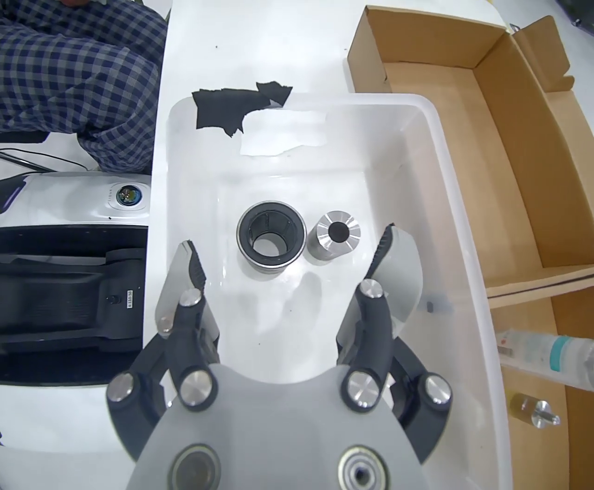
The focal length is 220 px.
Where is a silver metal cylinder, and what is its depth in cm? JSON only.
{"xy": [335, 235], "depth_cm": 18.5}
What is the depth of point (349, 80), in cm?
28.3
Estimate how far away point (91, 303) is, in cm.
47.6
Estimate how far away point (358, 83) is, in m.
0.265
